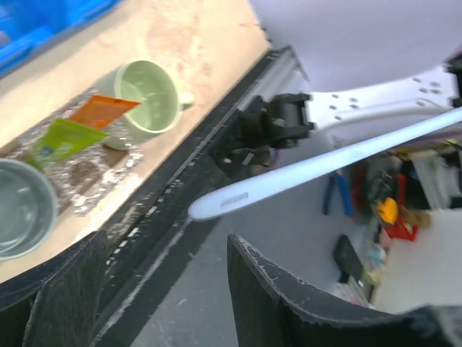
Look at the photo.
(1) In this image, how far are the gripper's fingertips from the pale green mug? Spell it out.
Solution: thirty-three centimetres
